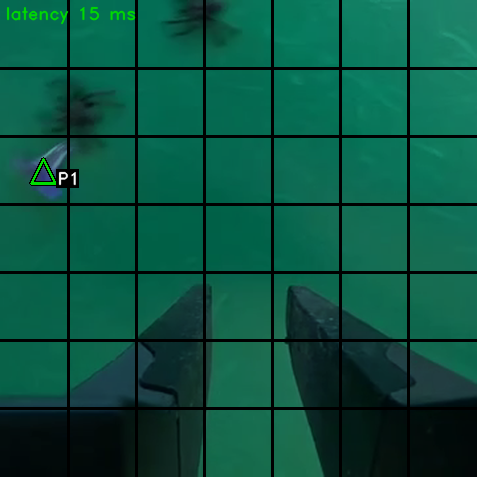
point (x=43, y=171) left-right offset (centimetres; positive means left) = +8.6
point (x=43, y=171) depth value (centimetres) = 18.6
